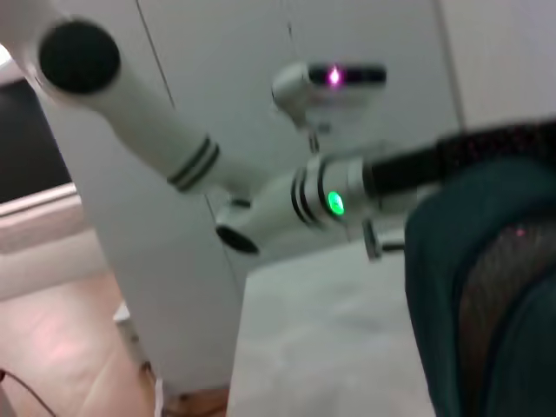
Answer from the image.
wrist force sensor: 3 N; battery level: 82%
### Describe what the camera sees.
The picture is tilted and a little blurry, showing a white robot arm with black bands reaching across the view. Below it is a pale, flat surface, with light grey panels behind and a brownish floor at the lower left. A dark teal object with a mesh section fills the lower right.

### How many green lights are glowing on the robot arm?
There is one green light glowing on the arm.

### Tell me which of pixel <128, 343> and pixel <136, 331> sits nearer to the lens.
Pixel <136, 331>.

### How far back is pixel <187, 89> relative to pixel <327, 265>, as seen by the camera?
0.7 meters.

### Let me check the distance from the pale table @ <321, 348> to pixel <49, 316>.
3.2 meters.

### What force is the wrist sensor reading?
The wrist force sensor reads 3 N.

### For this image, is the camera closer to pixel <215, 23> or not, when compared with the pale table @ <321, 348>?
No.

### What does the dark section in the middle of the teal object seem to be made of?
It seems to be made of mesh.

